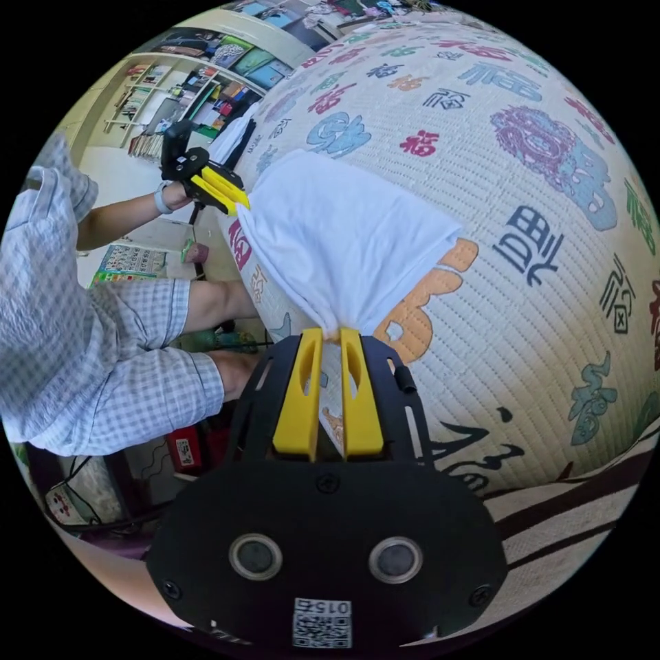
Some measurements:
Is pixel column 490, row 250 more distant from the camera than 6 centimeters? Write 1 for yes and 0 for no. 1
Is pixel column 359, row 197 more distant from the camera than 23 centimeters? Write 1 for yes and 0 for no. 0
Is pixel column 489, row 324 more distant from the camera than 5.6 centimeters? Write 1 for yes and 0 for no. 1
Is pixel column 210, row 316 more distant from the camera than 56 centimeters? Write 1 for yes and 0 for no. 0
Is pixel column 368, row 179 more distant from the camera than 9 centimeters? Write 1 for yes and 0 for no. 1
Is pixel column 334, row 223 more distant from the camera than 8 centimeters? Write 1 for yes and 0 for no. 1
